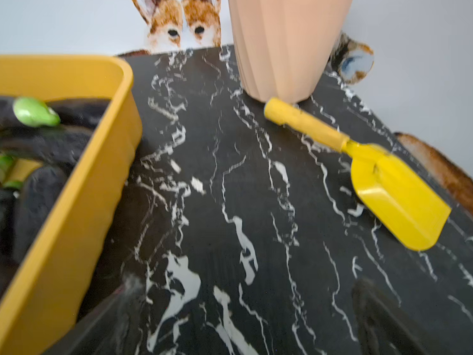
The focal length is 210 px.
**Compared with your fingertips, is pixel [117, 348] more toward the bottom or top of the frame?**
bottom

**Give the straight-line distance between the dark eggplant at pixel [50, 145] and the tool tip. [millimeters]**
209 mm

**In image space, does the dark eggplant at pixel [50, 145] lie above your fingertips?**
yes

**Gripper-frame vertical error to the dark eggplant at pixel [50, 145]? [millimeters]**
20 mm up

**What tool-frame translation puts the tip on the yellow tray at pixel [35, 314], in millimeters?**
102 mm to the left; 16 mm down; 2 mm back

